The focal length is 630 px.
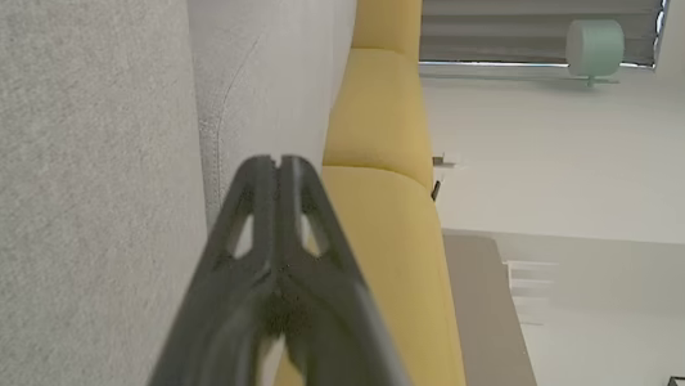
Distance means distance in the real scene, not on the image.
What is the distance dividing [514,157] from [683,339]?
2.863 ft

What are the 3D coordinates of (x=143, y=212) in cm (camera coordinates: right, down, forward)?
(-8.9, 0.9, 27.4)

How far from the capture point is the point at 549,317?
2.199m

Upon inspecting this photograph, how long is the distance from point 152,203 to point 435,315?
105.5 centimetres

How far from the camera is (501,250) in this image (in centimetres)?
214.6

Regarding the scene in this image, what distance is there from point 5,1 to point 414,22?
2.859 meters

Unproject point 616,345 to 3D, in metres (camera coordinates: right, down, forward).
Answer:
(0.843, 0.466, 2.094)

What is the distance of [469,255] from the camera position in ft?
6.542

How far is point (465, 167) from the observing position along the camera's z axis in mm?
2539

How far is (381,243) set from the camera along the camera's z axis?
1.468m

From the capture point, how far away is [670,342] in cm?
210.6

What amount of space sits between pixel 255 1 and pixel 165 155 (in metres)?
0.608

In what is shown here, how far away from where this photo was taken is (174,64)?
1.057ft

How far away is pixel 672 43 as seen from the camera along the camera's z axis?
368.6 centimetres

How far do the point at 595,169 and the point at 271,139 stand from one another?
2.114 meters

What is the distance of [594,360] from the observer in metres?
2.030

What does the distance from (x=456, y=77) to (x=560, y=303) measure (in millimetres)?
1698

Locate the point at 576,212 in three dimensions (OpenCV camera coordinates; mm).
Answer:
(792, 61, 2250)
